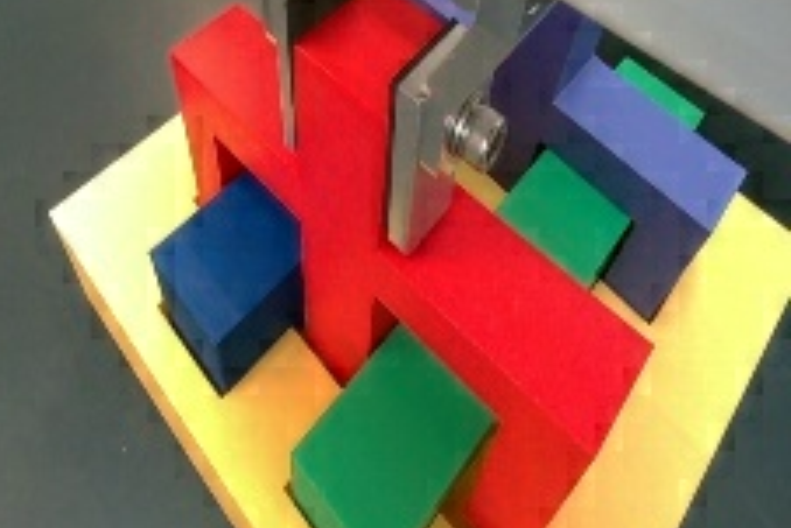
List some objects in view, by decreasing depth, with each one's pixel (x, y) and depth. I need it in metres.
- green block: [631, 71], 0.238 m
- green block: [551, 204], 0.202 m
- purple block: [673, 187], 0.187 m
- blue block: [229, 277], 0.182 m

